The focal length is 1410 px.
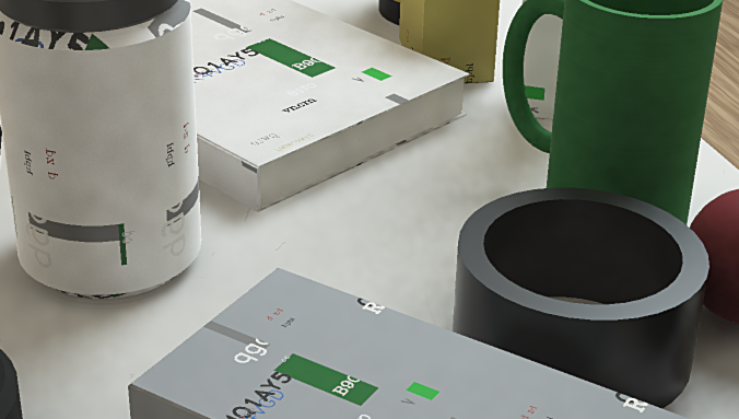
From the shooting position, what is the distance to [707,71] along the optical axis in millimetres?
597

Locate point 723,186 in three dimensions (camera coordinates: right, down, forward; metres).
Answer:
(0.171, -0.011, 0.687)

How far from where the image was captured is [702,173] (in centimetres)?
69.8

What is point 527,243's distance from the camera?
58.3 cm

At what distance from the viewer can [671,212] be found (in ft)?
2.04

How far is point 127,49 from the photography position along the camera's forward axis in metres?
0.53

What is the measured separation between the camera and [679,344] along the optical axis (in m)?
0.53

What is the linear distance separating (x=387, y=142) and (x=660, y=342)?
0.23 m

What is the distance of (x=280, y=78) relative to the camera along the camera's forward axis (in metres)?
0.73

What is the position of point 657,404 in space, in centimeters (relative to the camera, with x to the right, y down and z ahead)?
(10.9, 7.3, 53.3)

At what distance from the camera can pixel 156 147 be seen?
561mm

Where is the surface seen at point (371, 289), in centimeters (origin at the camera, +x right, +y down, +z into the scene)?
(0.1, 3.4, 60.3)

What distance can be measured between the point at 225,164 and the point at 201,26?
14.7 centimetres

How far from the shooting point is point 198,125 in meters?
0.68
